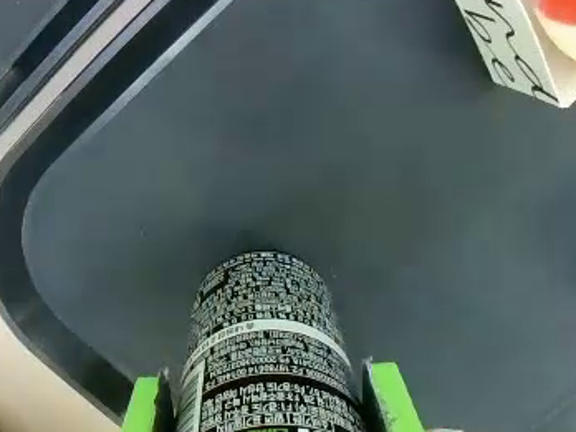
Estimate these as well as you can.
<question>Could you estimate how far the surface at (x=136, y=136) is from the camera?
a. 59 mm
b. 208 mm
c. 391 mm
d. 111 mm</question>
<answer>b.</answer>
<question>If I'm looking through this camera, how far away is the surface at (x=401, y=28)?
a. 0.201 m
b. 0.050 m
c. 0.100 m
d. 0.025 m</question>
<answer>a.</answer>
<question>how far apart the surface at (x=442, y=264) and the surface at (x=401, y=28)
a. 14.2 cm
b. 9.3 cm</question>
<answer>b.</answer>
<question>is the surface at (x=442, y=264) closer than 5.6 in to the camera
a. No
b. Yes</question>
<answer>a.</answer>
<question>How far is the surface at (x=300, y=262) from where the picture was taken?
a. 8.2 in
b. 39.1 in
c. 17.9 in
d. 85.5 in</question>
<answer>a.</answer>
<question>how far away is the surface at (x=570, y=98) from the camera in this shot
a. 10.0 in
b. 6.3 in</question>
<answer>b.</answer>
